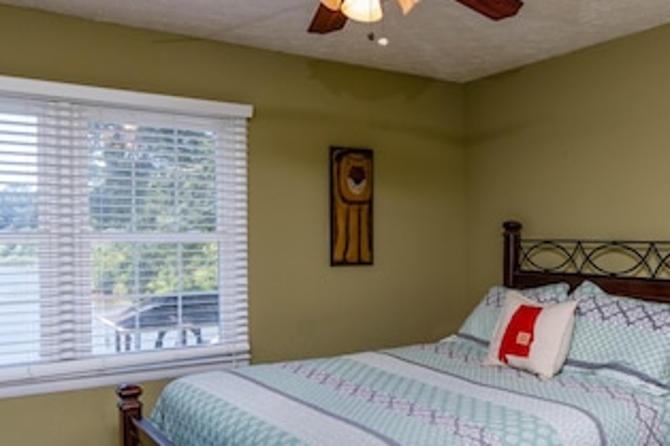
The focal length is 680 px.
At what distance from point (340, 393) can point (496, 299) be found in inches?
52.5

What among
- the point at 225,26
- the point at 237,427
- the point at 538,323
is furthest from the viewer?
the point at 225,26

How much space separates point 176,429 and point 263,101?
202cm

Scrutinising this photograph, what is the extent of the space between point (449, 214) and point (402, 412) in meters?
2.50

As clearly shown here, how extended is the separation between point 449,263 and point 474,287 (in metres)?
0.25

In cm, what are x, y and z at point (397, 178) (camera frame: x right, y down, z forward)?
(44, -29, 452)

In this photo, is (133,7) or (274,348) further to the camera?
(274,348)

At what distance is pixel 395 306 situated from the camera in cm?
451

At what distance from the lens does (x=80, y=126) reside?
358 cm

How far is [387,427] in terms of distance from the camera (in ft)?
7.31

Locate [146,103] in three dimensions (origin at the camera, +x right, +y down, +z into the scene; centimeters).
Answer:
(-94, -61, 367)

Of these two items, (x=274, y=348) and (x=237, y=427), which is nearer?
(x=237, y=427)

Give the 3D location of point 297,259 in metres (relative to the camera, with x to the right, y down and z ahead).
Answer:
(-0.20, 0.22, 4.16)

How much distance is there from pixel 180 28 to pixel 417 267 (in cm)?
208

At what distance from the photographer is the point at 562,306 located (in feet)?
10.1

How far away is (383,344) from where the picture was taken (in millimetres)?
4452

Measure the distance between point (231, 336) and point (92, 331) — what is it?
711 mm

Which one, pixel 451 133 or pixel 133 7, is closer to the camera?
pixel 133 7

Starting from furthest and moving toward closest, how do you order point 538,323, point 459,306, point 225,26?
1. point 459,306
2. point 225,26
3. point 538,323

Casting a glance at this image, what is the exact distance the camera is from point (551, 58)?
159 inches

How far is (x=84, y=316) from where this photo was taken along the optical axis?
3593 mm

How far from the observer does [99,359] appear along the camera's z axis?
363 centimetres

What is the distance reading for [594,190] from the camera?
3.74 meters
